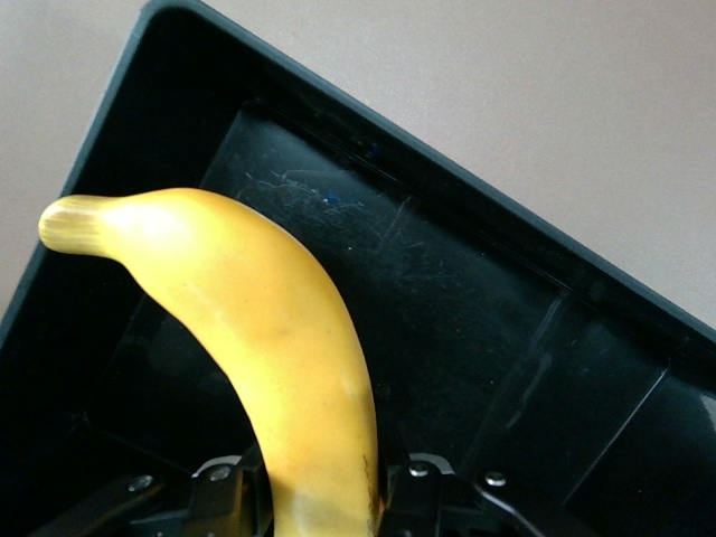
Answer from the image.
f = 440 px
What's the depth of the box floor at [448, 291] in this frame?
~253 mm
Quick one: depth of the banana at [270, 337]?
~110 mm
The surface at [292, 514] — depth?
~117 mm
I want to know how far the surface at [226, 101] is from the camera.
~210 mm
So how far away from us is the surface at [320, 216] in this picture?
~240 mm
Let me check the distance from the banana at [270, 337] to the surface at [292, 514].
~50 mm
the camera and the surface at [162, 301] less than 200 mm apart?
Yes
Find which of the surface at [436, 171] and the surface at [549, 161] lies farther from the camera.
The surface at [549, 161]
